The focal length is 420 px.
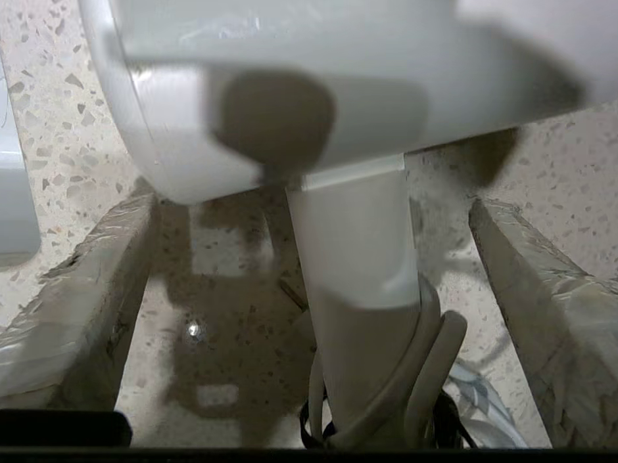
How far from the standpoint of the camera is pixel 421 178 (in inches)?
6.93

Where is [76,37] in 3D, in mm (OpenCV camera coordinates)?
(-77, -64, 134)

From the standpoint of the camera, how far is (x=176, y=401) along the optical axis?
0.625 ft

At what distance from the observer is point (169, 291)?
172mm

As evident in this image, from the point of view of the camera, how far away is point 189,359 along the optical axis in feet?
0.607

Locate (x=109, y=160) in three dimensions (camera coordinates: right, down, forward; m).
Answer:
(-0.073, -0.026, 0.150)

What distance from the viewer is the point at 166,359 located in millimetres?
183

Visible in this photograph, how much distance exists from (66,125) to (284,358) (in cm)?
13.1

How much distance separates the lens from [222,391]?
0.636 ft

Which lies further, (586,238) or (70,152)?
(586,238)

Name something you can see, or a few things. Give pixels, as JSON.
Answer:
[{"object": "bundled cord", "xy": [432, 365]}, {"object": "white handle", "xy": [354, 240]}]

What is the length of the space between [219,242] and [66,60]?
3.27 inches

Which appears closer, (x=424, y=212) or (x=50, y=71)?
(x=50, y=71)

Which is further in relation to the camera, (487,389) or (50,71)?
(487,389)

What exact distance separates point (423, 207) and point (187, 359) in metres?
0.122

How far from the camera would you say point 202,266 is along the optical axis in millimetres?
171

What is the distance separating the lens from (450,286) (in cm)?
19.9

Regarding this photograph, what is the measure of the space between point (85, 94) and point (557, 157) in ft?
0.613
